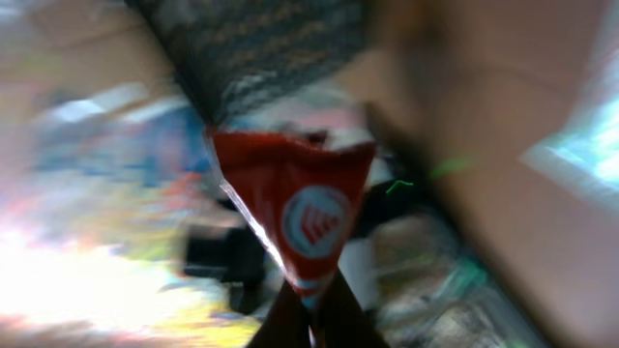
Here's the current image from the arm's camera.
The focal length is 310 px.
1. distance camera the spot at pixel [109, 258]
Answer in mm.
The camera is 1053mm from the spot at pixel [109, 258].
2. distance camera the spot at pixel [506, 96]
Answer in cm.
24.5cm or so.
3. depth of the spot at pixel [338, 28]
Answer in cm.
The camera is 39.0cm from the spot at pixel [338, 28].
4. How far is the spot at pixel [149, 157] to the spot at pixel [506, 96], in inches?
About 37.9in, straight-line.
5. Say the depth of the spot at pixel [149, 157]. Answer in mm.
I'd estimate 964mm.
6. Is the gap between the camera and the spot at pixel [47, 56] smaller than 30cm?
No.
